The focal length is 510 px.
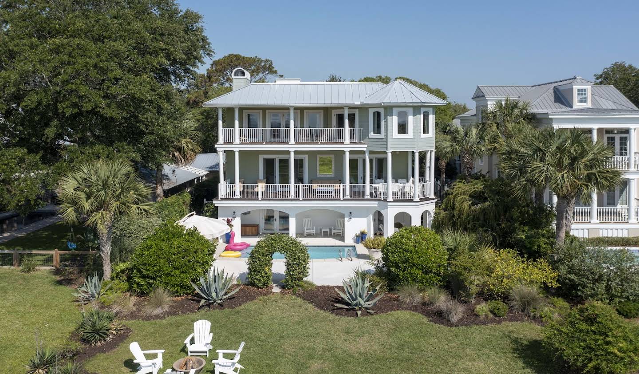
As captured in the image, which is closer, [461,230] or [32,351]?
[32,351]

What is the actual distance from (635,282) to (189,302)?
44.2 ft

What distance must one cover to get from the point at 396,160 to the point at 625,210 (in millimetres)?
11696

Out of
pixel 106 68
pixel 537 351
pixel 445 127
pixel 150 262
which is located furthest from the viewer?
pixel 445 127

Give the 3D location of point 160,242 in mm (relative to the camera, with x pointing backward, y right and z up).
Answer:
(-16453, -5129, -1779)

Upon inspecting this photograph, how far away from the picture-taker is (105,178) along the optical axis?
15984 mm

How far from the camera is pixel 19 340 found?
13102 millimetres

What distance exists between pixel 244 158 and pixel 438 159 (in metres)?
15.7

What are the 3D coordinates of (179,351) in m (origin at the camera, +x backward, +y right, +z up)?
(-12.64, -3.48, -4.08)

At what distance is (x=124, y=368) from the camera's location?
1177cm

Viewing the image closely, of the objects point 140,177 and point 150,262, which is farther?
point 140,177

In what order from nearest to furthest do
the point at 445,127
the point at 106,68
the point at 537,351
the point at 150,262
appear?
the point at 537,351 → the point at 150,262 → the point at 106,68 → the point at 445,127

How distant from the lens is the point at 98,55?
67.8ft

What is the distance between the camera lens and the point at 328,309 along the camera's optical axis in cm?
1542

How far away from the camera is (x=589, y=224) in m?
24.8

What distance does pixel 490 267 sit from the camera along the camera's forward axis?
624 inches

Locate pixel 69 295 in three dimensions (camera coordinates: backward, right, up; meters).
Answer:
(-16.81, -8.28, -3.58)

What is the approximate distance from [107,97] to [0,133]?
15.4ft

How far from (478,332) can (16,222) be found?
2698cm

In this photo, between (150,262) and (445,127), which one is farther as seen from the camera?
(445,127)

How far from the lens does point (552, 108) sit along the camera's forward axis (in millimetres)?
26750

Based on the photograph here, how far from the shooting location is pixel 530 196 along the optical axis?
21.1 metres

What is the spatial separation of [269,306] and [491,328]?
6466 mm
